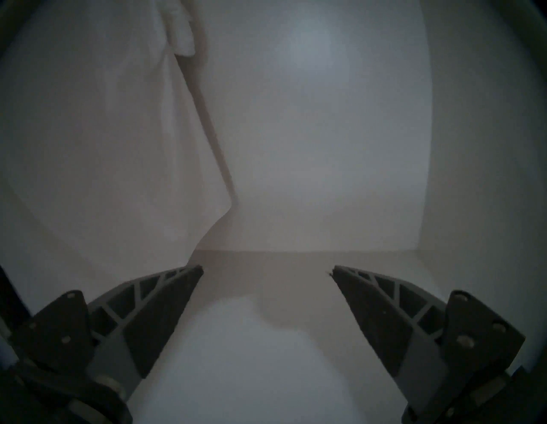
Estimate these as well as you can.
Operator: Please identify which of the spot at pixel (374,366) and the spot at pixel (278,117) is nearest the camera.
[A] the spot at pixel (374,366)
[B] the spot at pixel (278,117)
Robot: A
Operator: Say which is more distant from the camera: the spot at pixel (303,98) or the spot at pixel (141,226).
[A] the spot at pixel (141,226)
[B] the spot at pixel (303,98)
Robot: B
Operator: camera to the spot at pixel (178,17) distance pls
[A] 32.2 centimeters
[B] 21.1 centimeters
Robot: A
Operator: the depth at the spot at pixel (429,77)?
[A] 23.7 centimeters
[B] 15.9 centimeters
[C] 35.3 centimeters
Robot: C
